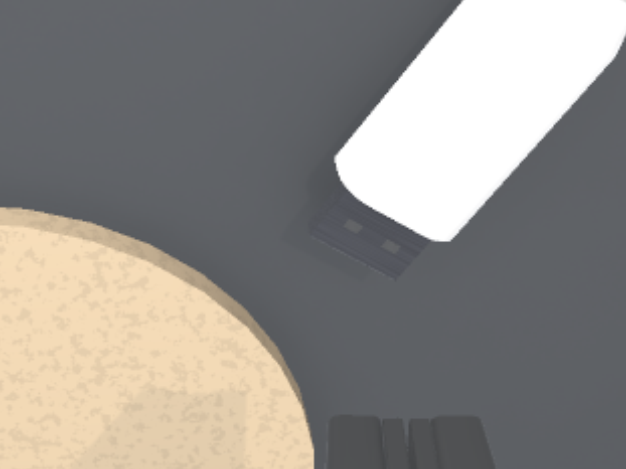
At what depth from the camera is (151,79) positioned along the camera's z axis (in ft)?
0.547

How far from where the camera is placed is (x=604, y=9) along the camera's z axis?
0.157 m

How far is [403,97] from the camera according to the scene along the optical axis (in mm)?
164

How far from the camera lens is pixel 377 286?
0.622 feet

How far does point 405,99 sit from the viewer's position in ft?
0.537

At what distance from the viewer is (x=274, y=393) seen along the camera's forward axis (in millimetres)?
193

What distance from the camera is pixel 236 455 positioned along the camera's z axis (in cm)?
20.0

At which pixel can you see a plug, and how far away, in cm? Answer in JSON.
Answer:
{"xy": [474, 103], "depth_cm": 16.2}
